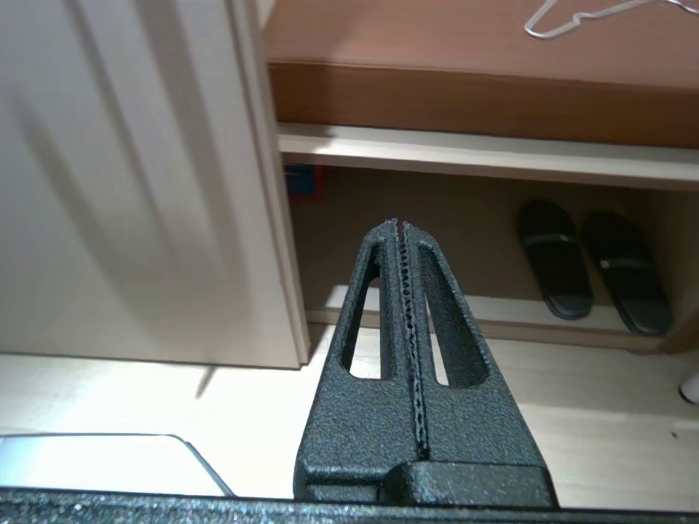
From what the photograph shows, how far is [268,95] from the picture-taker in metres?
0.46

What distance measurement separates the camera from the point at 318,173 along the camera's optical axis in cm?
100.6

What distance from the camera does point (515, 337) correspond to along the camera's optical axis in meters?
0.90

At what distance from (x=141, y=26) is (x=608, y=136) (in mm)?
532

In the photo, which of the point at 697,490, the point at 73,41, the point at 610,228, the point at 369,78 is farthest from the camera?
the point at 610,228

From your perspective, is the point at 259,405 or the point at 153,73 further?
the point at 259,405

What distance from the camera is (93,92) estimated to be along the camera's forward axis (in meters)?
0.43

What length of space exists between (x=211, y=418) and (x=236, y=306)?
0.24 m

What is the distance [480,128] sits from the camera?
0.59 meters

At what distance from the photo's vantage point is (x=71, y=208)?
0.56 meters

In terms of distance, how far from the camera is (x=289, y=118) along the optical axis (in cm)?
61.0

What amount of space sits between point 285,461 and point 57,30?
2.168ft

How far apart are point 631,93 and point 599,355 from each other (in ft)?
1.76

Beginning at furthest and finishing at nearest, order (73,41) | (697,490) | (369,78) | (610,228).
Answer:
(610,228)
(697,490)
(369,78)
(73,41)

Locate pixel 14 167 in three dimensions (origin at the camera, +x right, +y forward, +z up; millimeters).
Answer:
(-370, 511, 104)

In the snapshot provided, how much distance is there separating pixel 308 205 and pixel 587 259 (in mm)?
576

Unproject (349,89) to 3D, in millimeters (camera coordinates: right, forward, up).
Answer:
(-1, 570, 210)

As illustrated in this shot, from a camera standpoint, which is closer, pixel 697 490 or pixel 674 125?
pixel 674 125

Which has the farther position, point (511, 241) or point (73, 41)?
point (511, 241)

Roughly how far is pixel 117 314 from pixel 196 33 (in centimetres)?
51.8

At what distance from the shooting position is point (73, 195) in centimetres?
53.9

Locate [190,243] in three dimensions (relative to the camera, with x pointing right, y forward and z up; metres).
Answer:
(-0.205, 0.596, 0.024)

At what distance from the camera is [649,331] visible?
82.0 centimetres
